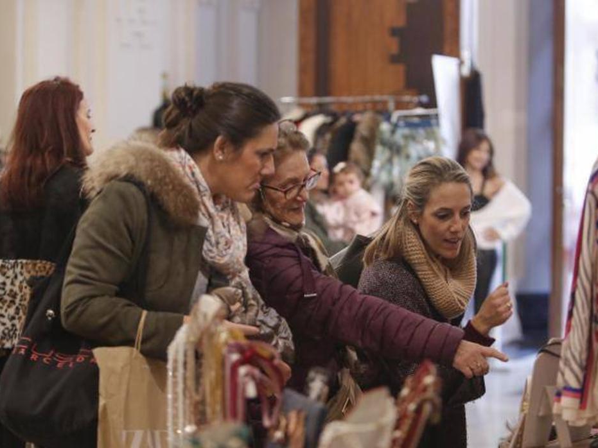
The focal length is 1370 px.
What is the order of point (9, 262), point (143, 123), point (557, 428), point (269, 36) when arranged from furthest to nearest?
point (269, 36) > point (143, 123) > point (9, 262) > point (557, 428)

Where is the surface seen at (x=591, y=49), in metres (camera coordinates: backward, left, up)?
(-10.52, -2.26, 1.34)

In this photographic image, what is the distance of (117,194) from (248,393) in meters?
1.04

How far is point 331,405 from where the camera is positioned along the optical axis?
11.4 feet

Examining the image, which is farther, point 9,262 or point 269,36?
point 269,36

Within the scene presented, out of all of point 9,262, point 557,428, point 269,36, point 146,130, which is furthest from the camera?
point 269,36

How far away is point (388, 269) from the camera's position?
3523 millimetres

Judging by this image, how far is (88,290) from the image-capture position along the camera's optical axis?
298 centimetres

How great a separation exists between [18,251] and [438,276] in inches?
48.7

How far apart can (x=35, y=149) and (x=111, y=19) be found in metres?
6.21

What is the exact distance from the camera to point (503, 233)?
9.35 m

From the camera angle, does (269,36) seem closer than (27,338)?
No

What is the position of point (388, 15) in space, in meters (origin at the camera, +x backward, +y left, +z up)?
(-10.47, -0.69, 1.60)

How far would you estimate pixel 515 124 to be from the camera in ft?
36.2

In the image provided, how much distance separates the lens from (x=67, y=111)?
396 centimetres

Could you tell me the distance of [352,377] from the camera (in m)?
3.56

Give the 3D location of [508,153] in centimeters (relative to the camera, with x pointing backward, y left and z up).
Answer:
(-1079, -165, 56)

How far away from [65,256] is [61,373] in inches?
10.9

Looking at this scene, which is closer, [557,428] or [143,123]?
[557,428]

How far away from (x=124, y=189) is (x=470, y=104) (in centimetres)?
720

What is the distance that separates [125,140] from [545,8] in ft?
29.2

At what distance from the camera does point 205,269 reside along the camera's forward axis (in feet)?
10.3

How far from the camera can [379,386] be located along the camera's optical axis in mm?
3574
